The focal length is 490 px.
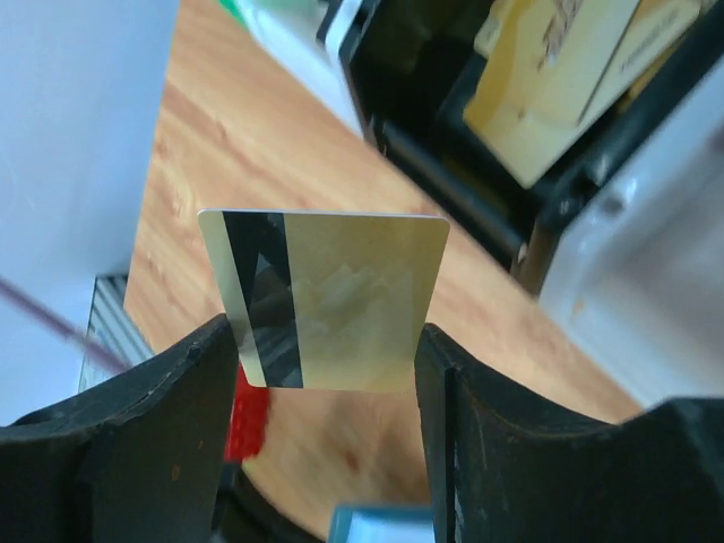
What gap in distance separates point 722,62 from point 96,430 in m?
0.156

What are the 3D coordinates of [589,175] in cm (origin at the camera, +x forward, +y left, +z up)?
(14.5, -6.7, 2.8)

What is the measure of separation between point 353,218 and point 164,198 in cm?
41.6

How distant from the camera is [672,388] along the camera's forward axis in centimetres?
17.3

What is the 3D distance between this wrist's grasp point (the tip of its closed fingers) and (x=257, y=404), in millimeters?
256

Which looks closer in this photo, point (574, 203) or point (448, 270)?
point (574, 203)

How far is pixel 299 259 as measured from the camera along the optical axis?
0.371 ft

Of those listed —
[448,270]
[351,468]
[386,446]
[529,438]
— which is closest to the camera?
[529,438]

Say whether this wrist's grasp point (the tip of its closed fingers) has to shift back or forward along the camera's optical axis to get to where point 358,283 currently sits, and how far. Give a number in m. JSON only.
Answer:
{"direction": "back", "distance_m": 0.030}

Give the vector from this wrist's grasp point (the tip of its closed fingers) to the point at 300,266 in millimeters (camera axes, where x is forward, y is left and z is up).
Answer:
(-34, 4, 18)

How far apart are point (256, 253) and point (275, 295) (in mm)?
14

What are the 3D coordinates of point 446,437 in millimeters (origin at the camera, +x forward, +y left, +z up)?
(101, -17, -34)

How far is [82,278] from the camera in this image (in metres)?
0.572

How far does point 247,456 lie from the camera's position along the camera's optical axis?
388mm

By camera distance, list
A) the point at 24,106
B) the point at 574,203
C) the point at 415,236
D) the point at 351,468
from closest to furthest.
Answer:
the point at 415,236 → the point at 574,203 → the point at 351,468 → the point at 24,106

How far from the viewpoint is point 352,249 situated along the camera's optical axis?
11.1cm

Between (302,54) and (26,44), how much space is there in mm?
301

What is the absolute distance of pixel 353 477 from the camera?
1.092ft

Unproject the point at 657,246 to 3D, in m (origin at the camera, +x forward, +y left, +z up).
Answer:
(0.201, -0.121, 0.010)

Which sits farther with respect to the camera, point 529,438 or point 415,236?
point 415,236

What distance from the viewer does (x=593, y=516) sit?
0.049 meters

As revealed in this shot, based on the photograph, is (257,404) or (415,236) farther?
(257,404)

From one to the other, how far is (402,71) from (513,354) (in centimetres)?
15.1

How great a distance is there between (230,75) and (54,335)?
0.424 metres

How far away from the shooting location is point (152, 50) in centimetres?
47.3

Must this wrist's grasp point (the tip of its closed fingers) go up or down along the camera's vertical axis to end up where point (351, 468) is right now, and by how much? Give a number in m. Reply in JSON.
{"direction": "down", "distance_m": 0.118}

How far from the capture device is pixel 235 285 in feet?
0.392
